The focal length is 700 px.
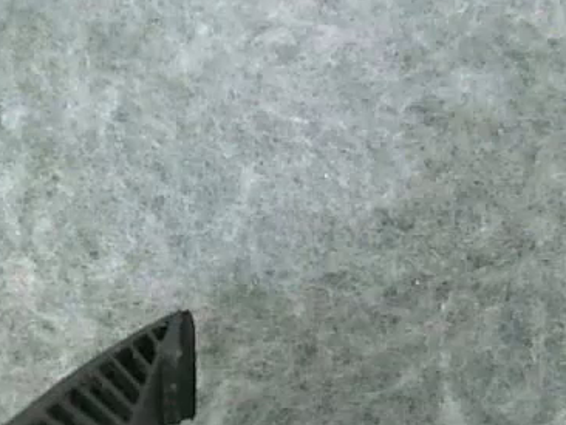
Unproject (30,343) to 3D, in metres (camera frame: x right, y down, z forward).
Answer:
(-0.052, 0.027, 0.141)

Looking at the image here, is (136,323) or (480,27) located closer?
(136,323)

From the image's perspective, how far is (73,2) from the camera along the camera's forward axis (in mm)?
159

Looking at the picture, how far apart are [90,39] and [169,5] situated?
2.0cm

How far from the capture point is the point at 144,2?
0.163 metres

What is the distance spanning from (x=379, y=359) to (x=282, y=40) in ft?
0.253

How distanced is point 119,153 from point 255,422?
65 millimetres

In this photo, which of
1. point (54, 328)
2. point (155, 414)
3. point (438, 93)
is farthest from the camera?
point (438, 93)

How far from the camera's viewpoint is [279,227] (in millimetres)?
156

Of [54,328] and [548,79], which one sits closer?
[54,328]

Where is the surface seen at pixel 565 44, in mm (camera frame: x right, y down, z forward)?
(70, -42, 180)

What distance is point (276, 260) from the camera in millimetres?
154

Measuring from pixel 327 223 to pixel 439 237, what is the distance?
27mm

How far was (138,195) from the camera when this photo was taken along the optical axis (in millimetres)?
152

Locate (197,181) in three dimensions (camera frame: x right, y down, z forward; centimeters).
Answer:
(-1.9, -0.7, 15.5)

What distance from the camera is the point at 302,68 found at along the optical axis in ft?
0.545

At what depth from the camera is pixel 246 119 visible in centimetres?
16.1

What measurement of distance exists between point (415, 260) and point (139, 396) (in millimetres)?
76

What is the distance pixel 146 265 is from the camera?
0.149 m

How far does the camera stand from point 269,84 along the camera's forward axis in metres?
0.164

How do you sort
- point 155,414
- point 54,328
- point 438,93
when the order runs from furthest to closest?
point 438,93 → point 54,328 → point 155,414

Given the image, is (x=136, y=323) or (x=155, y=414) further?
(x=136, y=323)

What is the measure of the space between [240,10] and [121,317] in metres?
0.077
